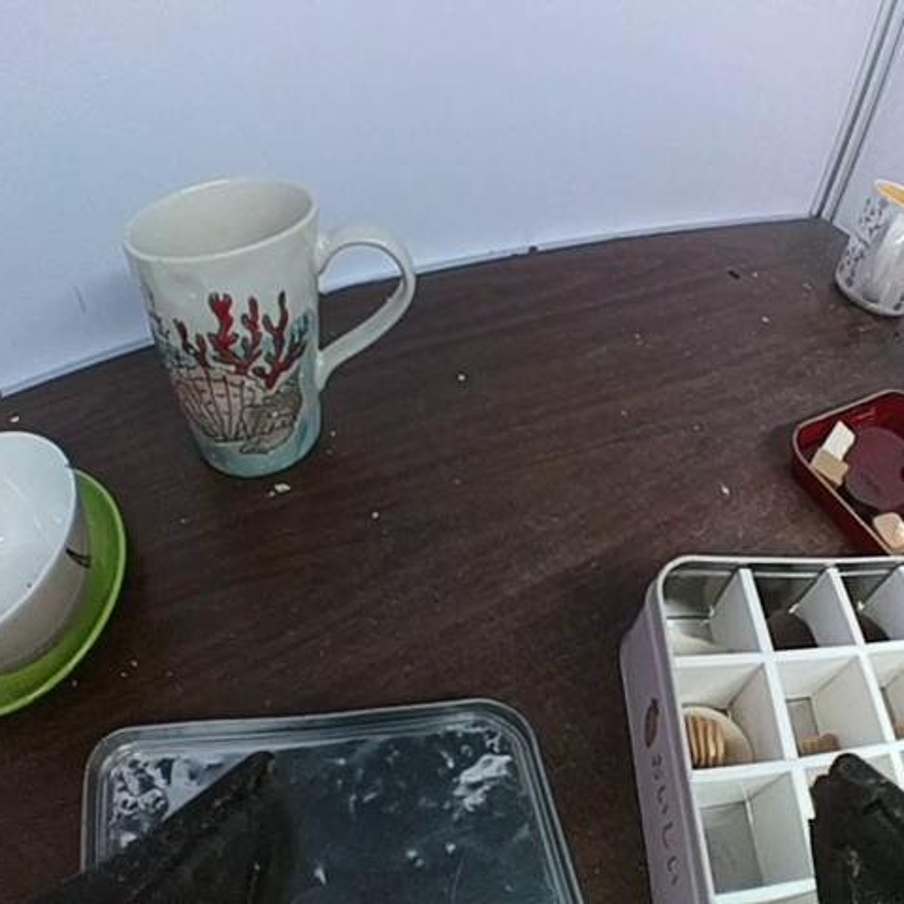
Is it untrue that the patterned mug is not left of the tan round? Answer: yes
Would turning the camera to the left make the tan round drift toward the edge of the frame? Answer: yes
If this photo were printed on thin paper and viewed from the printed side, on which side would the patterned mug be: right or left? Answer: left
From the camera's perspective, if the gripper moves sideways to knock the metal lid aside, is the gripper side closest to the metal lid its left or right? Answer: left
